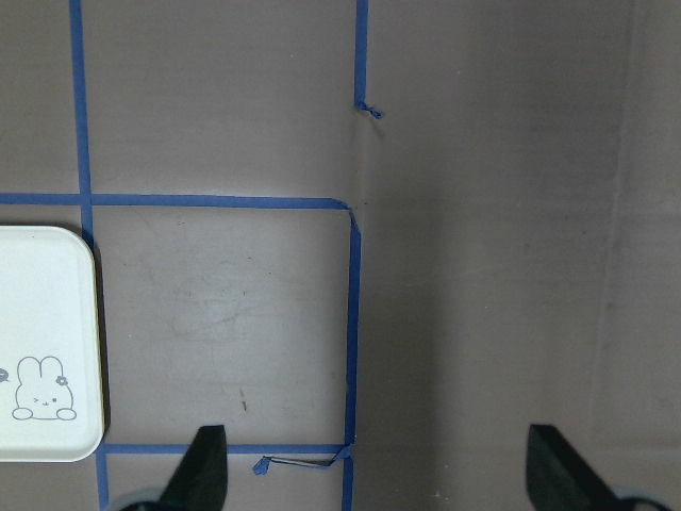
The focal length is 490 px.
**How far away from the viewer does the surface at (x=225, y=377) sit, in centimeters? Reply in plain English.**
From the viewpoint of this photo, the surface at (x=225, y=377) is 46.8 centimeters away.

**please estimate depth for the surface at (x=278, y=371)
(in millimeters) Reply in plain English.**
The surface at (x=278, y=371) sits 469 millimeters from the camera.

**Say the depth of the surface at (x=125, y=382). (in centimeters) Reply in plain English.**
In camera coordinates, the surface at (x=125, y=382) has a depth of 46.5 centimeters.

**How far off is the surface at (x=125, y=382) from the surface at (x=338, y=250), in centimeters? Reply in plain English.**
As the crow flies, the surface at (x=338, y=250) to the surface at (x=125, y=382) is 23.7 centimeters.

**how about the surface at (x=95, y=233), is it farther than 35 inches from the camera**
No.

